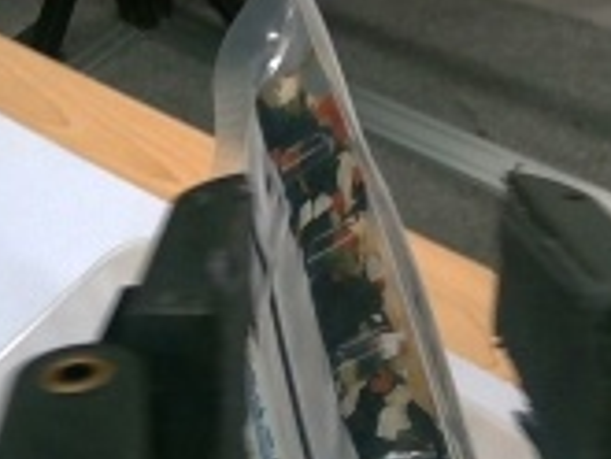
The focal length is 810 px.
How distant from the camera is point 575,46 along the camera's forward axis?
145.1 cm

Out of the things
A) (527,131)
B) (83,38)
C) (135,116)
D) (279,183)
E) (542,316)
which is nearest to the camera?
(542,316)

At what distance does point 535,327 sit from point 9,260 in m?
0.37

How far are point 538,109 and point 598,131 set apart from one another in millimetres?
105

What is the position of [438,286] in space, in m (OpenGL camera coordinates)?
(0.066, -0.028, -0.401)

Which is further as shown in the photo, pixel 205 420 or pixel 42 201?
pixel 42 201

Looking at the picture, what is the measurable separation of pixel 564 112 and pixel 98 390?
1.38 metres

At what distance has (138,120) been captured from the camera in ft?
1.64

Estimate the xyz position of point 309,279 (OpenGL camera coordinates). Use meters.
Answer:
(0.001, -0.010, -0.158)

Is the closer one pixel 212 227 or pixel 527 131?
pixel 212 227

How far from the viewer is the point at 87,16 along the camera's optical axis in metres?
1.63

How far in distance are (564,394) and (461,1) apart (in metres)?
1.57

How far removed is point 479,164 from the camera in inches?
51.08

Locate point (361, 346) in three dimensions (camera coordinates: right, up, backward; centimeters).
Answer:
(1.0, -2.0, -14.3)

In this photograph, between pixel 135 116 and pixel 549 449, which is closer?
pixel 549 449

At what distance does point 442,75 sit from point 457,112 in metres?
0.10

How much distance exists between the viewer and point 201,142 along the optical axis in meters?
0.48

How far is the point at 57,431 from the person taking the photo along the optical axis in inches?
2.41

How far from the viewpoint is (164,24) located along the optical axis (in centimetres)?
160.3

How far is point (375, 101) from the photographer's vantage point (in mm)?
1411

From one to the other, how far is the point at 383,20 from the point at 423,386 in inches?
58.60

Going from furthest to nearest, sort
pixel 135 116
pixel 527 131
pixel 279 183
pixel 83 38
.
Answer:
pixel 83 38, pixel 527 131, pixel 135 116, pixel 279 183

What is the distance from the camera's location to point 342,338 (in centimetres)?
14.6
